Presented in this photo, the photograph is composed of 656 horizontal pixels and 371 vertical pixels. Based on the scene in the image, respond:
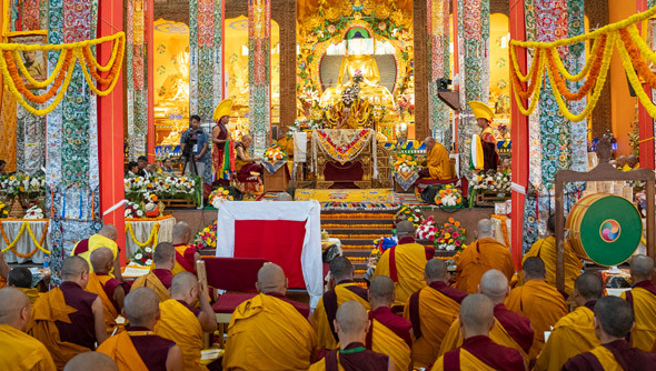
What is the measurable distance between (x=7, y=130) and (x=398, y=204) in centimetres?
1235

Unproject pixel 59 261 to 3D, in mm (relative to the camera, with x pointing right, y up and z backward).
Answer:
(-3177, -900, -7526)

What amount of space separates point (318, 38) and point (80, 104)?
16710mm

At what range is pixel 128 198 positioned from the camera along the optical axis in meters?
10.7

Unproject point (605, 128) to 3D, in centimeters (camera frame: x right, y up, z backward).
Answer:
(938, 194, -2119)

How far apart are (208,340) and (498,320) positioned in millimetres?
2658

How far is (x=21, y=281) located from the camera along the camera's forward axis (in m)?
4.69

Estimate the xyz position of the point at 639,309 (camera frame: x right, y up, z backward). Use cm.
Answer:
(216, -86, -436)

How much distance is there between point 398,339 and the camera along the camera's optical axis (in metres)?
3.96

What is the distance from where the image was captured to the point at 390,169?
15370mm

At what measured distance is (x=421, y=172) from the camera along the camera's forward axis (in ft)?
43.0

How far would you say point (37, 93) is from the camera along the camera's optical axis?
9592 mm

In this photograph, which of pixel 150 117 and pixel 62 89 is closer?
pixel 62 89

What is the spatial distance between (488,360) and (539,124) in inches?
189

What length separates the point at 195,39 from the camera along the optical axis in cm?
1447

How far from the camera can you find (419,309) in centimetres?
463

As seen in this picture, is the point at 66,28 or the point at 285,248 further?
the point at 66,28

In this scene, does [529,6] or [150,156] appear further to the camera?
[150,156]

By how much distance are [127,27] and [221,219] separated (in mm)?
15263

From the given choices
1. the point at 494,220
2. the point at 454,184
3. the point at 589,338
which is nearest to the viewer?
the point at 589,338

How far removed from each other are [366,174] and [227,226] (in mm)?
9068

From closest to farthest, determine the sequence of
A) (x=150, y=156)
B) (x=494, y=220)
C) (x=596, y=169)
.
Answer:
(x=596, y=169), (x=494, y=220), (x=150, y=156)

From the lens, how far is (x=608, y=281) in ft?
21.9
